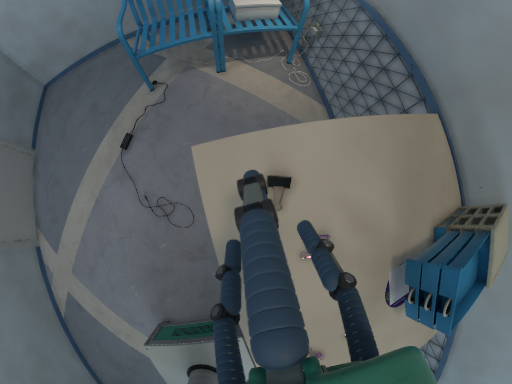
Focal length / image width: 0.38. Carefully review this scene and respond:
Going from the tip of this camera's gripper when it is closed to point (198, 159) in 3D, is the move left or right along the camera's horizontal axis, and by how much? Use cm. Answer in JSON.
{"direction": "left", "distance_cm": 11.4}

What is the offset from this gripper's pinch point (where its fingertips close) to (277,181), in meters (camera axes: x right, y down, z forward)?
(0.029, -0.049, 0.166)

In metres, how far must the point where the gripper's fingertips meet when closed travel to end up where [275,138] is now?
0.231

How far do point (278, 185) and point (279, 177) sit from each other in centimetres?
1.6

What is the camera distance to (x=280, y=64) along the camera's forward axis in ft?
3.980

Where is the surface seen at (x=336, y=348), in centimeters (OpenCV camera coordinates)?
(19.2, 37.2, 32.7)

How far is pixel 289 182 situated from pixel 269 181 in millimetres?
36

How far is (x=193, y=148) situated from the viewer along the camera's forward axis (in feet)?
1.130

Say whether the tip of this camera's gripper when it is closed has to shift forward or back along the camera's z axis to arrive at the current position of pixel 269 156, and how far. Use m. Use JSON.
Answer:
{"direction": "forward", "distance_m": 0.183}

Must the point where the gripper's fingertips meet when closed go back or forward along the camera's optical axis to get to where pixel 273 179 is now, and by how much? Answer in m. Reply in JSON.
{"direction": "forward", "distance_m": 0.164}

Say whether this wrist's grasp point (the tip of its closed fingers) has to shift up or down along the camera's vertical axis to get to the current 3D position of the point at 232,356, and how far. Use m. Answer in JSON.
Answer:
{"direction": "down", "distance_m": 0.065}

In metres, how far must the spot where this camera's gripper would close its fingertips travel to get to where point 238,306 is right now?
0.076

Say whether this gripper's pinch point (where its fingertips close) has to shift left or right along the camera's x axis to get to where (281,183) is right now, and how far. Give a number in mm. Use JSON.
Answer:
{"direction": "right", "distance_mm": 37}

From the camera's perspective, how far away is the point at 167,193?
3.465ft

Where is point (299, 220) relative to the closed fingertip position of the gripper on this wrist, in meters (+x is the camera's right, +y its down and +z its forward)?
(0.072, 0.022, 0.176)

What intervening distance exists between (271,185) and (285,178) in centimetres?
2.8

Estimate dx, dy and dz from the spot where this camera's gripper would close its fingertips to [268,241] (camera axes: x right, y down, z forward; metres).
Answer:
(-0.004, -0.013, -0.108)

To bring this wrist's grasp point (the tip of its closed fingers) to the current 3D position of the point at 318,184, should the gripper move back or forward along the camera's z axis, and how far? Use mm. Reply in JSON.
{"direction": "forward", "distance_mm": 186}

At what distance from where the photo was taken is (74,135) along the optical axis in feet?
3.339

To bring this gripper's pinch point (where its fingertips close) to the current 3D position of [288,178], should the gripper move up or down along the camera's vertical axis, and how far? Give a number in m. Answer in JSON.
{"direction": "up", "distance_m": 0.054}
